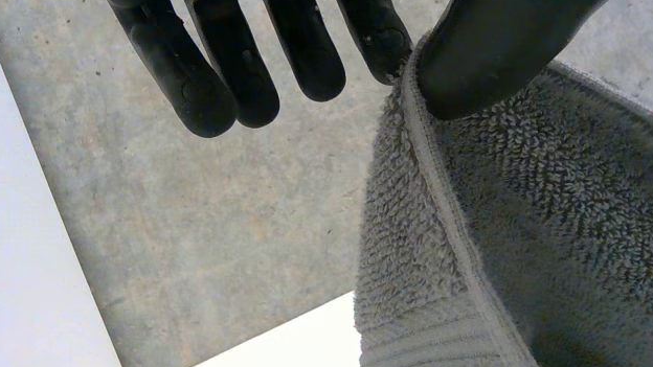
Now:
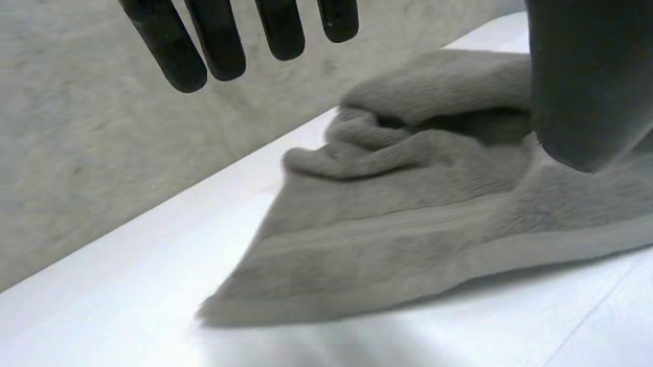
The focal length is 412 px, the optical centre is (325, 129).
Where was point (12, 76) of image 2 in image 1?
[291, 149]
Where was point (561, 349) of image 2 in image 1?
out of view
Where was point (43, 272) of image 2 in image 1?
[297, 319]
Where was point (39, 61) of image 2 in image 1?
[310, 136]
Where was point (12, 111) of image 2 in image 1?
[288, 176]
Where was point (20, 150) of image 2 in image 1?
[290, 209]
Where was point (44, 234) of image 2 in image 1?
[299, 285]
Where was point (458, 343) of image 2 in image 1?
out of view
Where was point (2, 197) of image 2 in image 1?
[274, 247]
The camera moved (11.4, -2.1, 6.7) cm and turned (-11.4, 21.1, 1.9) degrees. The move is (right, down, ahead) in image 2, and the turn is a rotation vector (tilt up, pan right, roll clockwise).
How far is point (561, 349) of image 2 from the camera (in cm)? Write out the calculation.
Same point in image 1: out of view, so can't triangulate
Estimated depth ≈ 18.8 cm
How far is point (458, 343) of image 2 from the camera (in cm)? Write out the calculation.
Same point in image 1: out of view, so can't triangulate
Estimated depth ≈ 21.1 cm
